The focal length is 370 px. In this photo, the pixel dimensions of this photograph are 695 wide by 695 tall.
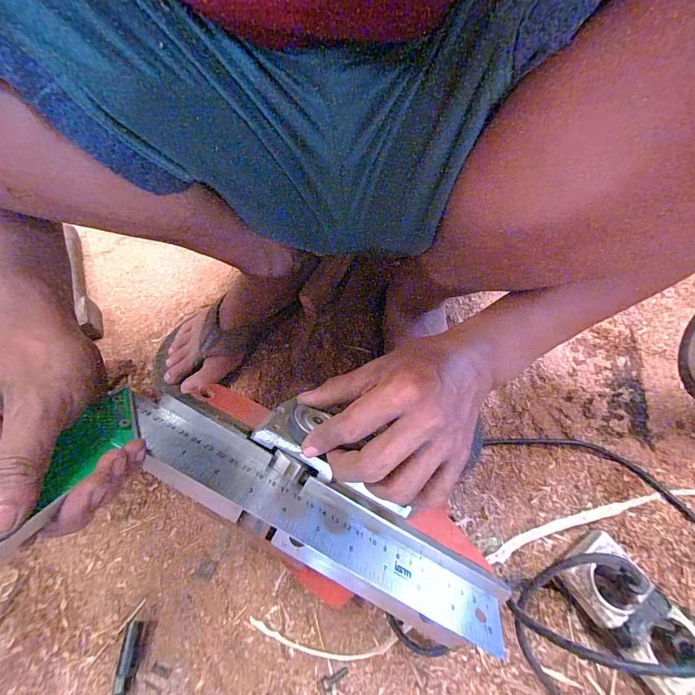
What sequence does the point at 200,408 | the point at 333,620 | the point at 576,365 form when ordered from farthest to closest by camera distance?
1. the point at 576,365
2. the point at 333,620
3. the point at 200,408

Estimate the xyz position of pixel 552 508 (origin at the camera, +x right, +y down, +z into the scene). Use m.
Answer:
(0.218, 0.172, 0.396)

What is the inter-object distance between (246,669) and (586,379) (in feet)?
1.619

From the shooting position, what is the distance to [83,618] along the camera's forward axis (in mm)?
346

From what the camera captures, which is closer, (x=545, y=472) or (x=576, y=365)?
(x=545, y=472)

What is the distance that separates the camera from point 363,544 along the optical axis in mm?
253

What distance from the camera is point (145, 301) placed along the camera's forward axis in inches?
22.22

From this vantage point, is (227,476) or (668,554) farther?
(668,554)

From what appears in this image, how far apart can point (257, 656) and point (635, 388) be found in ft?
1.720

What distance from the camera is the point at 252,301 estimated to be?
47.2 centimetres

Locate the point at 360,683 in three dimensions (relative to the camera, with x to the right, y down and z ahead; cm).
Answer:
(1.1, 29.4, 31.8)

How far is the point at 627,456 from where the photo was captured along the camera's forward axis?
428 millimetres

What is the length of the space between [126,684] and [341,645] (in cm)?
18.4

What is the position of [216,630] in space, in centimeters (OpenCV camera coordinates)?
(-11.9, 25.8, 33.0)

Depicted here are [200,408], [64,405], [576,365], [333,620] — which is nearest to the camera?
[64,405]

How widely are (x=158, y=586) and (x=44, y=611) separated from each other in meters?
0.108

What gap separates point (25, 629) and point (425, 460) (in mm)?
415

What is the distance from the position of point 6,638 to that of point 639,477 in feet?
2.149

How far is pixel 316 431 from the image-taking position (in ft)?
0.826

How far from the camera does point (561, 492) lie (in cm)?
40.4

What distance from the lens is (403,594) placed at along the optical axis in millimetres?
240

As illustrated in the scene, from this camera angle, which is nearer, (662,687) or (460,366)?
(460,366)

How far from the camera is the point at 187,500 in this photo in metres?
0.404
